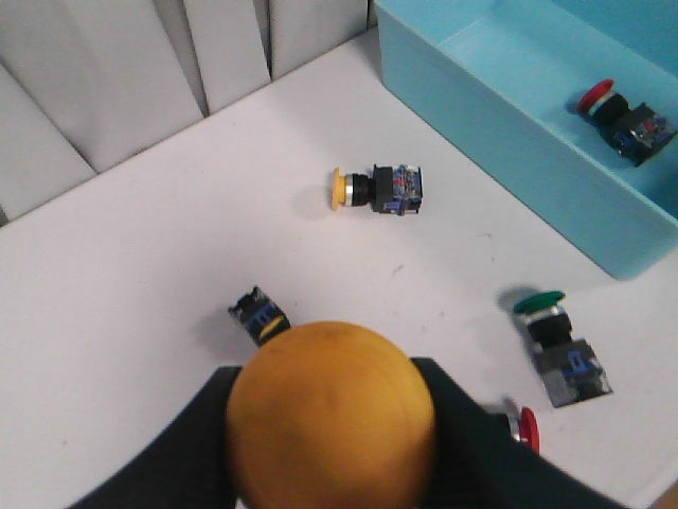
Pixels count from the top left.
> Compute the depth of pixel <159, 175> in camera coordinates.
48.2 cm
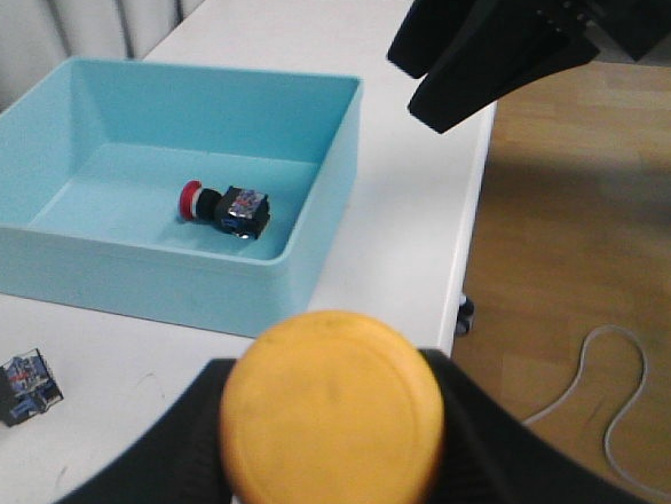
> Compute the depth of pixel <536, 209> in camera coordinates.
149.9 cm
